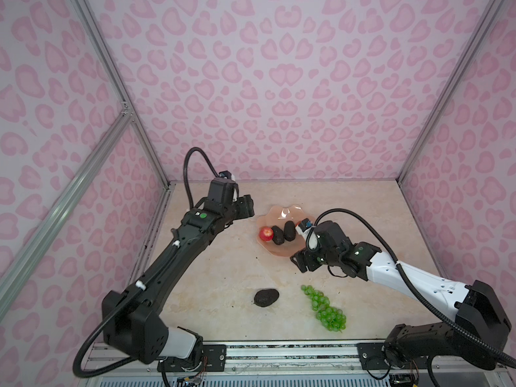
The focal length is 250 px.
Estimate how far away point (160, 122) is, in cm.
101.8
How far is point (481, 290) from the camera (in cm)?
43.6
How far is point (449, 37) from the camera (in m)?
0.791
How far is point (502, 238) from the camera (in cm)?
75.0
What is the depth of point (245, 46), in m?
0.823
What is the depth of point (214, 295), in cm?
87.8
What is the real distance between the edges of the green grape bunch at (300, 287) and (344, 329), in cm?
18.7
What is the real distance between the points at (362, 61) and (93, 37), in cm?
87.1
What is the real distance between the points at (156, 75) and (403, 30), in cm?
84.5
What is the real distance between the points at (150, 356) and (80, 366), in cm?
10.1
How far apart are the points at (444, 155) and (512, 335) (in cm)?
63.1
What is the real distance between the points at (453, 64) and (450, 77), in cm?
4.3
